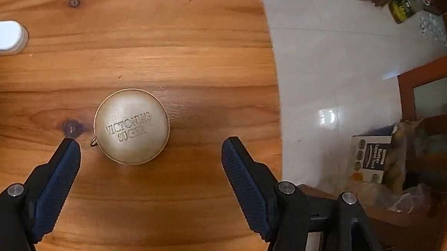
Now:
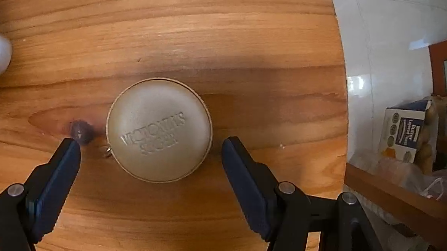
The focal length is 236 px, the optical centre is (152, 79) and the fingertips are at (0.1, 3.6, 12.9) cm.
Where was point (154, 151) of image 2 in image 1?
[128, 140]
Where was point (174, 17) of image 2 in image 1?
[147, 47]
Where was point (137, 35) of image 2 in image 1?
[119, 59]
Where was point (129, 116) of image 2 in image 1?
[111, 113]
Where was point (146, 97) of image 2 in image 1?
[124, 100]
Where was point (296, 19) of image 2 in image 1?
[237, 51]
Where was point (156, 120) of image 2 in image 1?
[130, 117]
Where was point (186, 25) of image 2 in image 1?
[155, 54]
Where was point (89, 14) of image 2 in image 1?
[84, 40]
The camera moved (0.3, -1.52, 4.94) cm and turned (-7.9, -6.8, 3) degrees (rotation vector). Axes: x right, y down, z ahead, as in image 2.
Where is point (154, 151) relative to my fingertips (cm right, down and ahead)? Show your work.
Same point in image 1: (128, 140)
Lens distortion: small
Corrected for the turn = (128, 140) rotated by (7.9, 6.8, -3) degrees = (159, 106)
Parallax in y = 106 - 151 = -45 px
Pixels from centre = 106 - 79 = 27 px
Depth = (focal length · move down - pixels from centre · move ahead) / parallax = (236 · (-1.52) - 27 · 4.94) / (-45) = (-358.72 - 133.38) / (-45) = -492.1 / (-45) = 10.9 cm
Right of the camera ≈ 0.1 cm
Down from the camera ≈ 3.5 cm
Offset = (right, down, depth) - fingertips = (0.1, 3.5, 10.9) - (0.1, 3.6, 12.9) = (0.0, -0.1, -2.0) cm
Would closing now pinch that exact spot? yes
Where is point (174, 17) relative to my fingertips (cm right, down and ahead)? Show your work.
Same point in image 1: (147, 47)
Lens distortion: small
Corrected for the turn = (147, 47) rotated by (7.9, 6.8, -3) degrees = (173, 12)
Parallax in y = 12 - 17 = -5 px, too small to triangulate
Depth ≈ 12.9 cm
Right of the camera = (x - centre x) · depth / focal length = (174 - 152) · 12.9 / 236 = 1.2 cm
Down from the camera = (y - centre y) · depth / focal length = (17 - 79) · 12.9 / 236 = -3.4 cm
Offset = (right, down, depth) - fingertips = (1.2, -3.4, 12.9) - (0.1, 3.6, 12.9) = (1.1, -7.0, 0.0) cm
Would closing now pinch that exact spot? no
